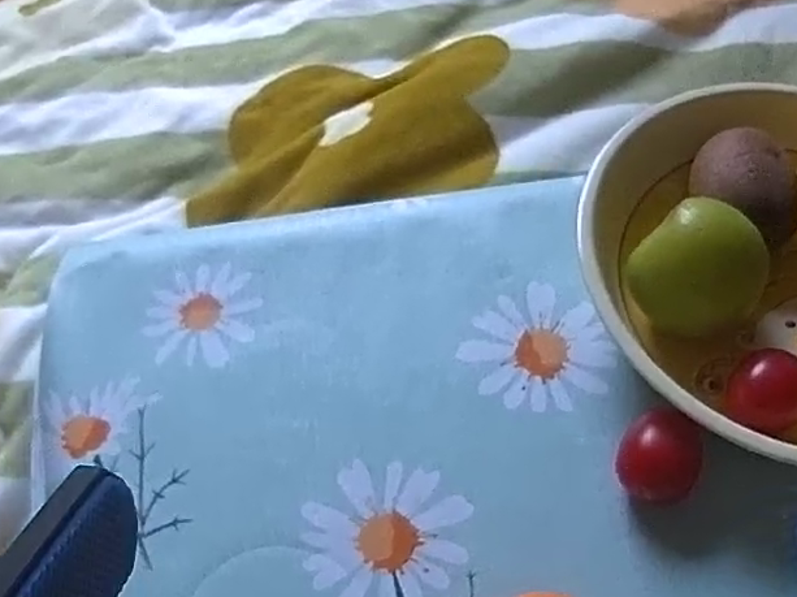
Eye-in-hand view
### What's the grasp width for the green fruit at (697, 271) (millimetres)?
Approximately 54 millimetres.

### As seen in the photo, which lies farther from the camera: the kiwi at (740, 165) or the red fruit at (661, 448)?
The kiwi.

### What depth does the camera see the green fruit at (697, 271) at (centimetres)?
Approximately 28.3 centimetres.

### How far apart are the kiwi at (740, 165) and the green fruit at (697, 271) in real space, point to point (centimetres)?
Approximately 6.5 centimetres.

